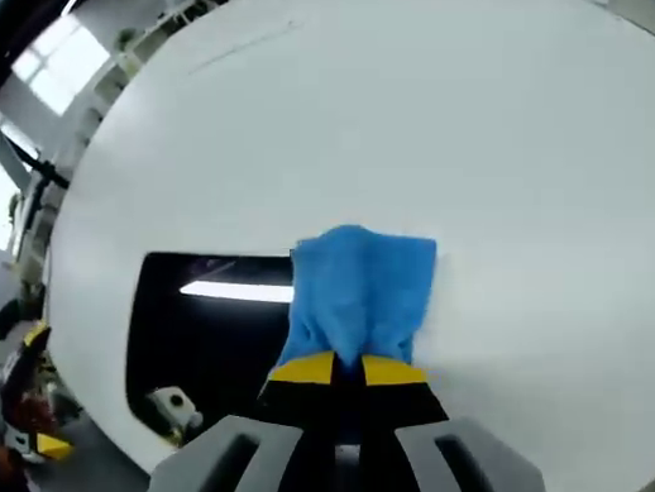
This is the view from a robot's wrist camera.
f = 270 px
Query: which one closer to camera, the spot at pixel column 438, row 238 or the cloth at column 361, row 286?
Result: The cloth at column 361, row 286.
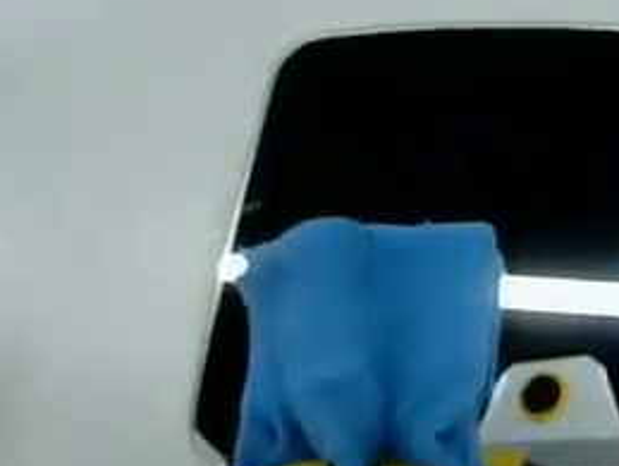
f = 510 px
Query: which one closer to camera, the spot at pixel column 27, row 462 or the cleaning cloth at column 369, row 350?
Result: The cleaning cloth at column 369, row 350.
